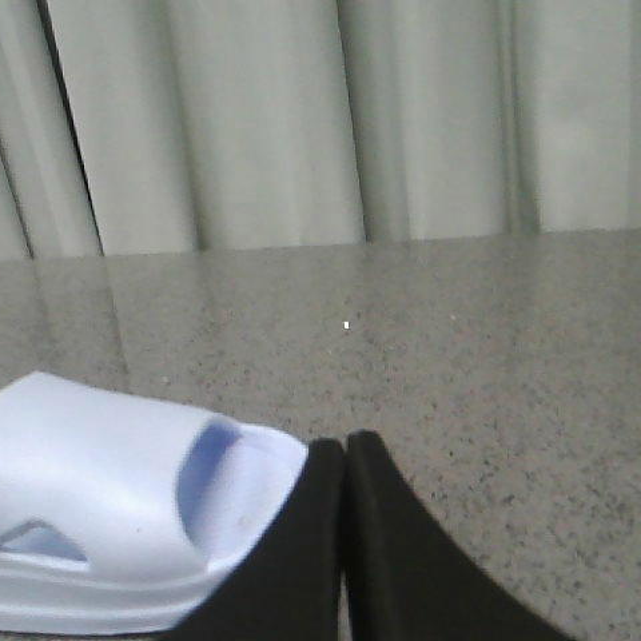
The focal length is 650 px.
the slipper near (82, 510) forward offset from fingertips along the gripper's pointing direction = 0.08 m.
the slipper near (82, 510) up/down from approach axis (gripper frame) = Down by 0.07 m.
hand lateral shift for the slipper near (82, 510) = Left by 0.09 m.
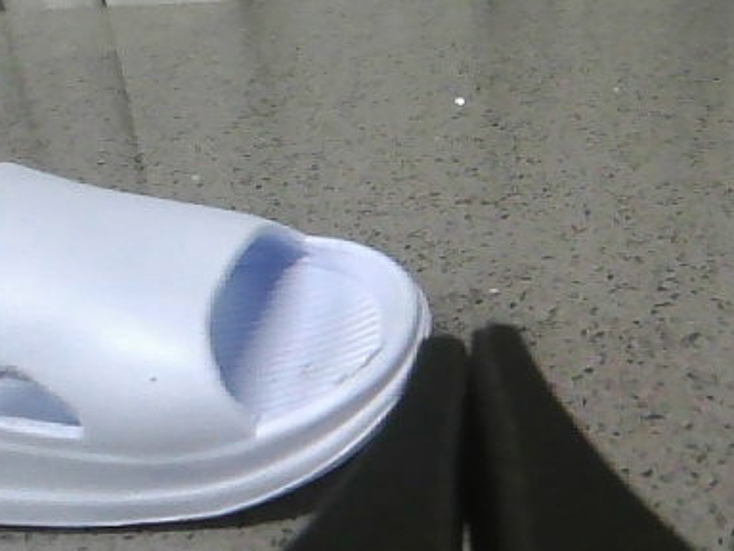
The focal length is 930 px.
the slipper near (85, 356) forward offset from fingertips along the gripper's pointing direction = 0.09 m.
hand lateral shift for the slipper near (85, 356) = Left by 0.09 m.
